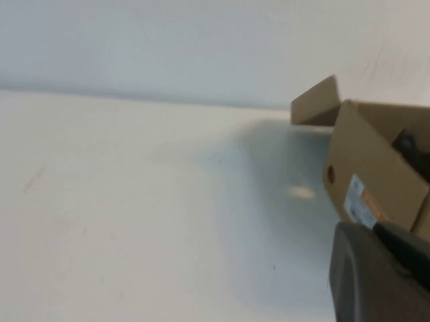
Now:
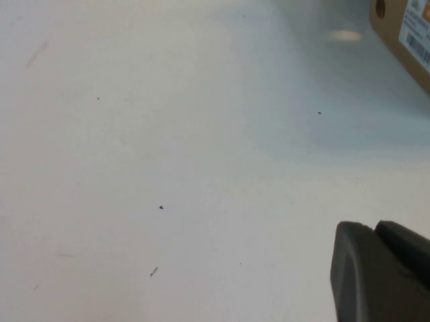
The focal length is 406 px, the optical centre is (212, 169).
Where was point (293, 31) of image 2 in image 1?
[259, 182]
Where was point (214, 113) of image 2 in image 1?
[183, 260]
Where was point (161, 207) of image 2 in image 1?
out of view
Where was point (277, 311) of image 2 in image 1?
out of view
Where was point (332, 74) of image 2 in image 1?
[287, 231]
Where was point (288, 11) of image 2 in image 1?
[257, 161]
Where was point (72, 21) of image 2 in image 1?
[69, 150]
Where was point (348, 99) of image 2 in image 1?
[297, 258]
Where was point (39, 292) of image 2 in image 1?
out of view
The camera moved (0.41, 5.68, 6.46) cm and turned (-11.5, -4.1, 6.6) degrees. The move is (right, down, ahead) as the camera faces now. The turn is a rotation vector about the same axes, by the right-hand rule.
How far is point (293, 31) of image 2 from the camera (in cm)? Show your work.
Same point in image 1: (259, 182)
Lens distortion: small
Corrected for the turn = (259, 182) rotated by (11.5, 4.1, -6.6) degrees = (286, 92)
Shift in y = 92 - 31 = 61 px
Pixels from centre = 92 - 169 = -77 px
Depth = (focal length * move down - pixels from centre * move ahead) / shift = (406 * 5.68 - (-77) * 6.46) / 61 = (2306.08 - (-497.42)) / 61 = 2803.5 / 61 = 46.0 cm
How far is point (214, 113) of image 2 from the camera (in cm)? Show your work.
Same point in image 1: (183, 260)
Lens distortion: small
Corrected for the turn = (183, 260) rotated by (11.5, 4.1, -6.6) degrees = (218, 178)
Shift in y = 178 - 113 = 65 px
Pixels from centre = 178 - 169 = 9 px
Depth = (focal length * move down - pixels from centre * move ahead) / shift = (406 * 5.68 - 9 * 6.46) / 65 = (2306.08 - 58.14) / 65 = 2247.94 / 65 = 34.6 cm
